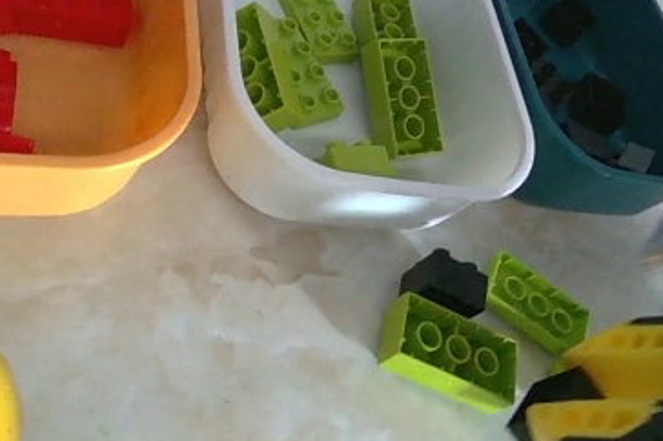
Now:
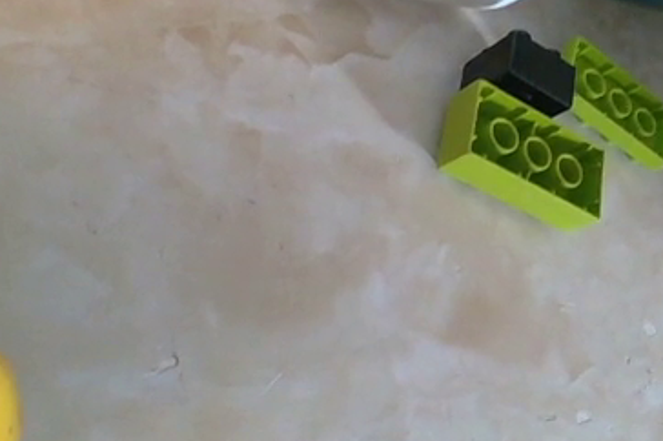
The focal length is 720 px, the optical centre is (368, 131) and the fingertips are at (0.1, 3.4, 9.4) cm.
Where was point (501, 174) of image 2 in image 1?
[427, 369]
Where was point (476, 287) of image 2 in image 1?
out of view
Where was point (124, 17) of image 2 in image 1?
[131, 259]
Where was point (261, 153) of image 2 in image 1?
[234, 361]
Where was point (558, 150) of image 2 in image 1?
[476, 345]
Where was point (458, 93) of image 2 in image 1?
[395, 301]
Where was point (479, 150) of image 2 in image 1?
[408, 350]
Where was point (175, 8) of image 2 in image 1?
[170, 249]
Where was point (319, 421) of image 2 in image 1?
out of view
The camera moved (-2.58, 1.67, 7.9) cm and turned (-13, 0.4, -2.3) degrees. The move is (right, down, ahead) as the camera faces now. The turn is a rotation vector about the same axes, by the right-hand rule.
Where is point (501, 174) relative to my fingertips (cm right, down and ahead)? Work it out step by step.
In image 1: (427, 369)
Lens distortion: small
Corrected for the turn = (427, 369) rotated by (13, -0.4, 2.3) degrees = (413, 200)
Shift in x = 413 - 501 = -88 px
Pixels from centre = 413 - 368 = 45 px
Depth = (focal length · move right - pixels from centre · move ahead) / shift = (720 · (-2.58) - 45 · 7.9) / (-88) = (-1857.6 - 355.5) / (-88) = -2213.1 / (-88) = 25.1 cm
Right of the camera = (x - centre x) · depth / focal length = (501 - 368) · 25.1 / 720 = 4.6 cm
Down from the camera = (y - centre y) · depth / focal length = (174 - 131) · 25.1 / 720 = 1.5 cm
From the fingertips = (right, down, depth) - fingertips = (4.6, 1.5, 25.1) - (0.1, 3.4, 9.4) = (4.5, -1.9, 15.7) cm
Would closing now pinch that exact spot? no
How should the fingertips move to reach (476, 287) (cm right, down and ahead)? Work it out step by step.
In image 1: out of view, so can't triangulate
Estimated depth ≈ 25.6 cm
Right of the camera = (x - centre x) · depth / focal length = (476 - 368) · 25.6 / 720 = 3.8 cm
Down from the camera = (y - centre y) · depth / focal length = (287 - 131) · 25.6 / 720 = 5.5 cm
From the fingertips = (right, down, depth) - fingertips = (3.8, 5.5, 25.6) - (0.1, 3.4, 9.4) = (3.7, 2.1, 16.2) cm
Would closing now pinch that exact spot? no
